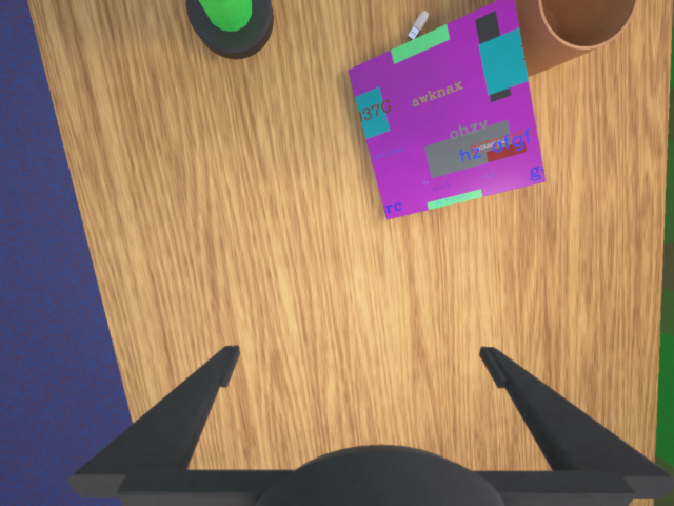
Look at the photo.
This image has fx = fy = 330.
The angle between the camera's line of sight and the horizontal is 80 degrees.
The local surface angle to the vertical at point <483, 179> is 64 degrees.
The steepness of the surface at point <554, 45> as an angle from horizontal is 87 degrees.
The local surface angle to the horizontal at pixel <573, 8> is 84 degrees.
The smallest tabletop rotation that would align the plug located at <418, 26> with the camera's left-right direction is 58 degrees.
